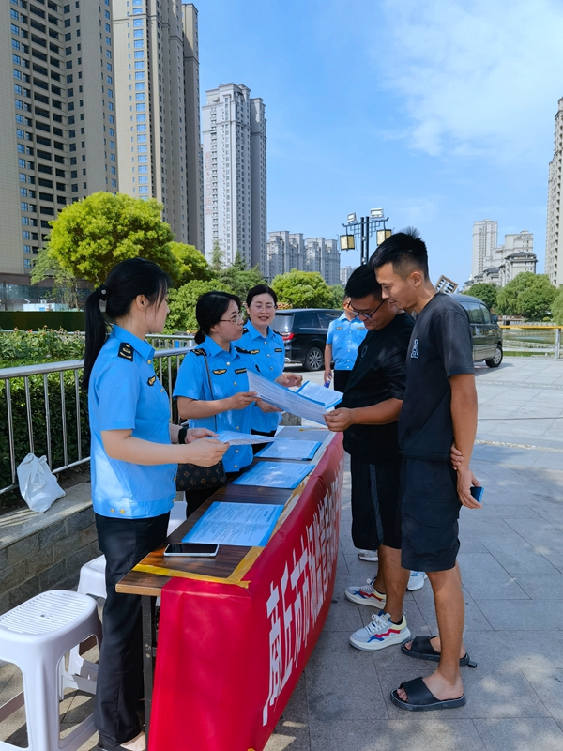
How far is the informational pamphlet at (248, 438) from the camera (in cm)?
200.0
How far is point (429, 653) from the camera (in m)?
2.494
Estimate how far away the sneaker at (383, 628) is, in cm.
264.0
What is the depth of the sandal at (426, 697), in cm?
221.2
